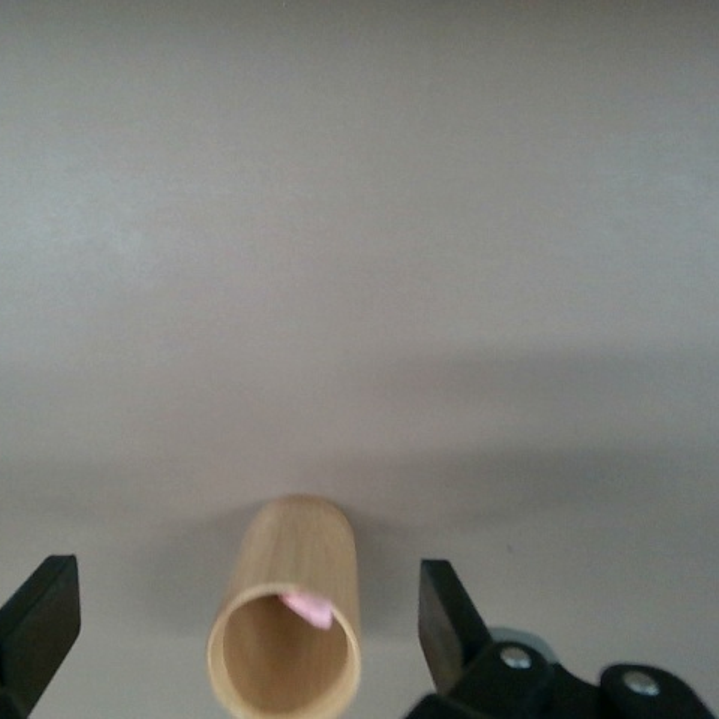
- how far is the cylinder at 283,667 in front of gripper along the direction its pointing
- 16.0 cm
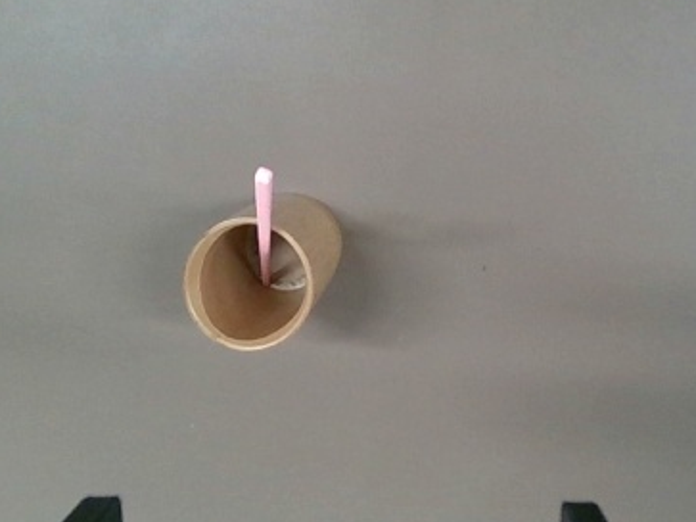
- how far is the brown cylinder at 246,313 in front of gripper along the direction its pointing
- 33.5 cm
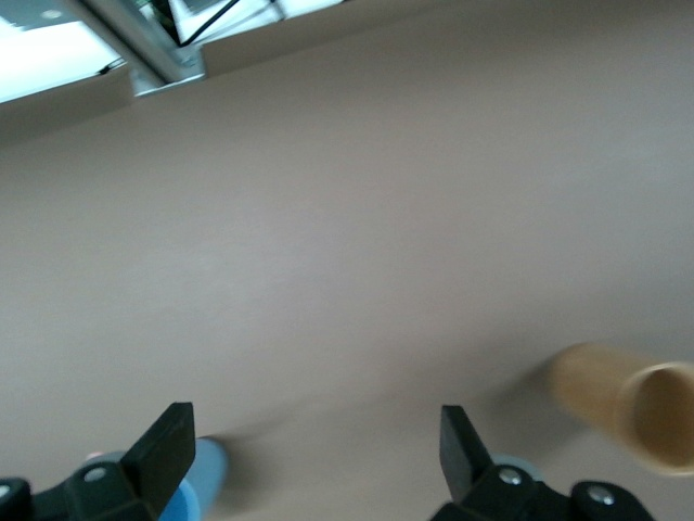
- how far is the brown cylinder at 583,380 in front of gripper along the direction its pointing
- 20.0 cm
